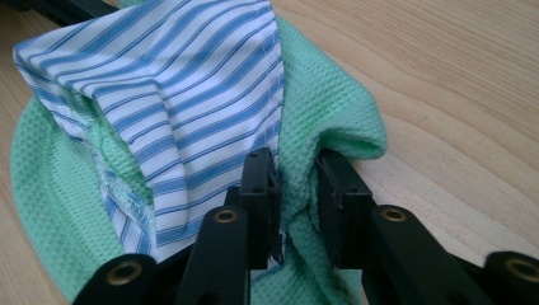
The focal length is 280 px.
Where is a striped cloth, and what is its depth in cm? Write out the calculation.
Location: (174, 62)
Opposite edges: (90, 152), (278, 42)
Span in the image = sqrt((278 - 90)^2 + (152 - 42)^2) = 218 px
Physical span: about 8.1 cm
Distance from the camera = focal length * physical span / span in the image = 280 * 8.1 / 218 = 10.4 cm
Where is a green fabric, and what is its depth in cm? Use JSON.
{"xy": [329, 111], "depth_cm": 9.4}
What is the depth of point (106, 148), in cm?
10.0
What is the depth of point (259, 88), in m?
0.103
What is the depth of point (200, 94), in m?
0.112
